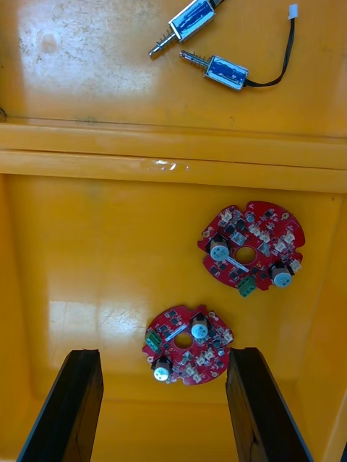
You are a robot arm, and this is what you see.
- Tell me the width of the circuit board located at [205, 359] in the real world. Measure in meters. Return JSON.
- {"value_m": 0.091}
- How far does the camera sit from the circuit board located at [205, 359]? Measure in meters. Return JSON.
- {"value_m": 0.292}
